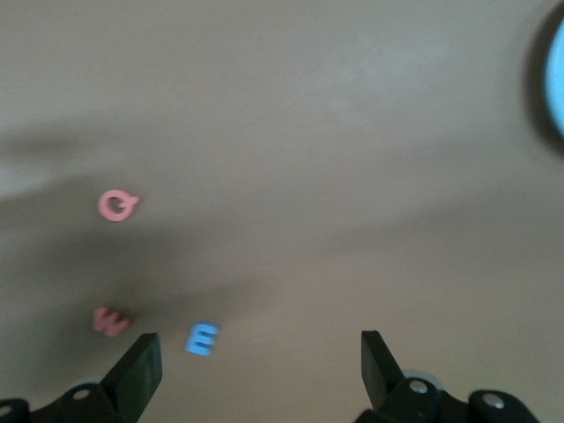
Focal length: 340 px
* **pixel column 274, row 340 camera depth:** 39.8 centimetres
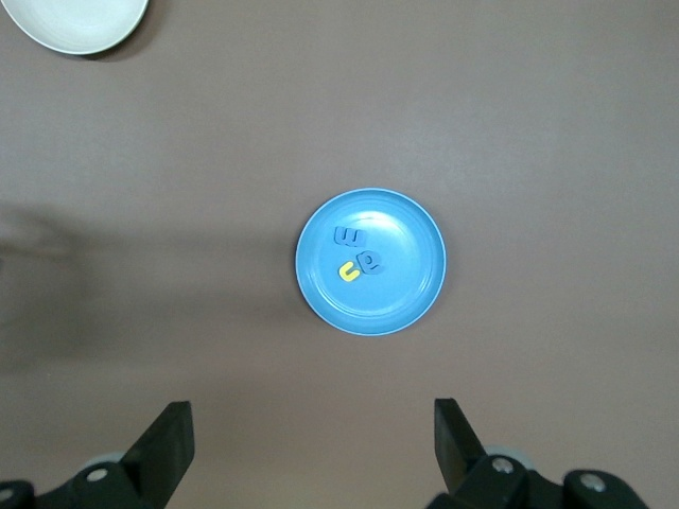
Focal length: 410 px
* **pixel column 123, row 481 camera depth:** 10.0 centimetres
